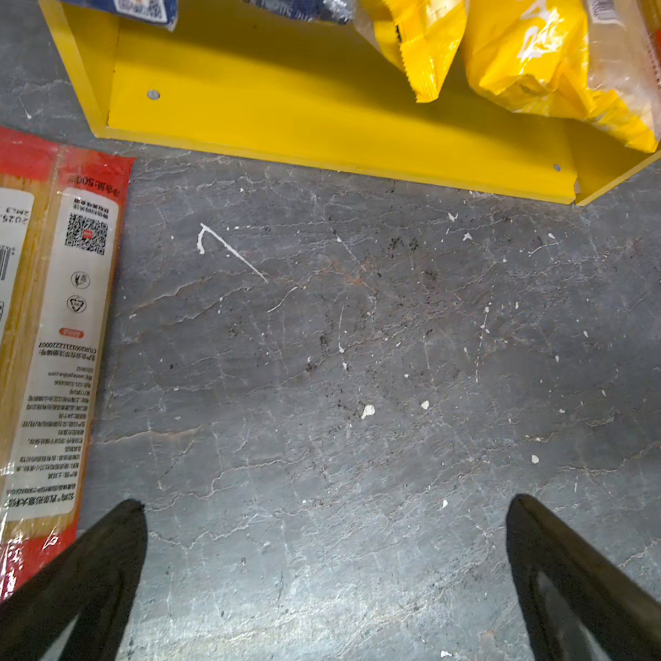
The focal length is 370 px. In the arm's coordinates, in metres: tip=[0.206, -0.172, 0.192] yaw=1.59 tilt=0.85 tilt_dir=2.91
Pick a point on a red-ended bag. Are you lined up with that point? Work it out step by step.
Red-ended bag: at (0, 367)
Spot straight below the gripper: (252, 484)
Gap right in the picture ≈ -0.149 m
Gap up in the picture ≈ 0.063 m
Picture right, in the arm's axes = (cos(yaw), sin(yaw)) = (cos(1.59), sin(1.59)) = (-0.019, 1.000)
Picture up, in the arm's axes = (-sin(yaw), cos(yaw)) = (-1.000, -0.019)
Move = gap right × picture right + gap up × picture up = -0.149 × (-0.019, 1.000) + 0.063 × (-1.000, -0.019) = (-0.060, -0.150) m
Goal = tip + move = (0.206, -0.172) + (-0.060, -0.150) = (0.146, -0.322) m
Length of the move = √((-0.060)² + (-0.150)²) = 0.162 m
Lined up (within 0.02 m)? 0.162 ≥ 0.02, so no
